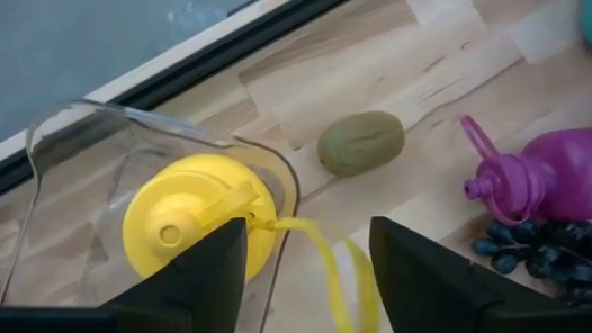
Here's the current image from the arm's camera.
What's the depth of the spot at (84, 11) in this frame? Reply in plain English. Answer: Looks like 119.3 centimetres.
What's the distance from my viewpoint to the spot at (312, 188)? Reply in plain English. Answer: Depth: 32.4 centimetres.
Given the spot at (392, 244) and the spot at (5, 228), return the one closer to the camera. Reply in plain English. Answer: The spot at (392, 244) is closer to the camera.
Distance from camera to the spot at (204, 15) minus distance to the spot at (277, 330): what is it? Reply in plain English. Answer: Depth difference is 90.4 centimetres.
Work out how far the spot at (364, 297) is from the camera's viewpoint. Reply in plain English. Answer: 31.7 centimetres, roughly.
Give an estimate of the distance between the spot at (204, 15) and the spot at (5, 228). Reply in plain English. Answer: Best guess: 107.5 centimetres.
